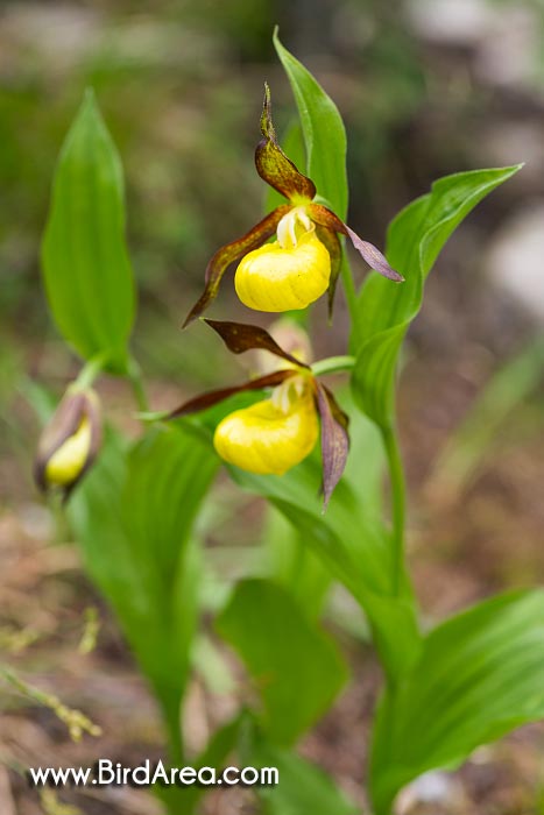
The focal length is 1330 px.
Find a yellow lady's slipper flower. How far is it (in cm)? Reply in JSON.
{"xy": [291, 246], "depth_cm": 36.1}
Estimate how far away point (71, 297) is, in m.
0.455
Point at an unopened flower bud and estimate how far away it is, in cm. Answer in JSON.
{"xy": [69, 441], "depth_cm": 43.4}
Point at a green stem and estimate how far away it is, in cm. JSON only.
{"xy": [396, 504], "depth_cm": 41.2}
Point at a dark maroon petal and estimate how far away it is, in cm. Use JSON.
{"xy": [228, 392], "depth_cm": 39.7}
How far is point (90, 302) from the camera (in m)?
0.454
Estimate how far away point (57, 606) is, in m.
0.606
